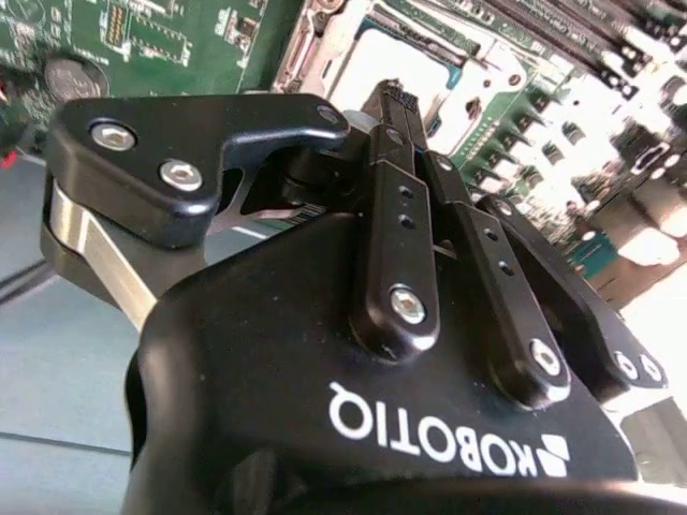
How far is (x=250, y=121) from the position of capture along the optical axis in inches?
3.51

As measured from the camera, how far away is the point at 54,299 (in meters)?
0.152

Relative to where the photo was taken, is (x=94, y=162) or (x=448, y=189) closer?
(x=94, y=162)

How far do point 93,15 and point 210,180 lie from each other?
0.133 m

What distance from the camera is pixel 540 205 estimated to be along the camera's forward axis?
0.222 meters

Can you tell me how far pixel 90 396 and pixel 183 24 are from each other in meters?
0.136

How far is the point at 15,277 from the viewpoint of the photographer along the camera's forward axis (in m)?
0.139

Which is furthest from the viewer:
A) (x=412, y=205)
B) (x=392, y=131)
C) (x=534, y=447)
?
(x=392, y=131)

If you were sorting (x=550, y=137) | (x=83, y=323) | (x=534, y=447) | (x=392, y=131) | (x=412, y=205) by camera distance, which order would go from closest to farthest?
(x=534, y=447) < (x=412, y=205) < (x=392, y=131) < (x=83, y=323) < (x=550, y=137)

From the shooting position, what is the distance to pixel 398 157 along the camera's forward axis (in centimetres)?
10.4

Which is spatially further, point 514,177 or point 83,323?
point 514,177

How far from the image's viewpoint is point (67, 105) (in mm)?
68

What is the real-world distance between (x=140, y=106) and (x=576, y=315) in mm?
97

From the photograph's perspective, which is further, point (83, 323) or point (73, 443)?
point (83, 323)

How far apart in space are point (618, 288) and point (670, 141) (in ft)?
0.257

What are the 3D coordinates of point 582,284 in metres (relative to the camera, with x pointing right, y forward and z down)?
(0.057, 0.100, 0.007)

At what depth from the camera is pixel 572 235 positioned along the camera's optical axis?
23.9 centimetres

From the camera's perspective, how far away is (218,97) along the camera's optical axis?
0.090 m

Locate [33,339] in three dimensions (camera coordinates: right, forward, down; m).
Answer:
(-0.103, 0.141, 0.028)

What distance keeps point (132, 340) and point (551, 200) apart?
20.5cm

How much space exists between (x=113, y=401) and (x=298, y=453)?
119 mm

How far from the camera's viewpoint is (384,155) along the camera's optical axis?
0.331 ft

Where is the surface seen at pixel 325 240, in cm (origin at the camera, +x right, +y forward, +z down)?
(-0.3, 7.6, -0.3)
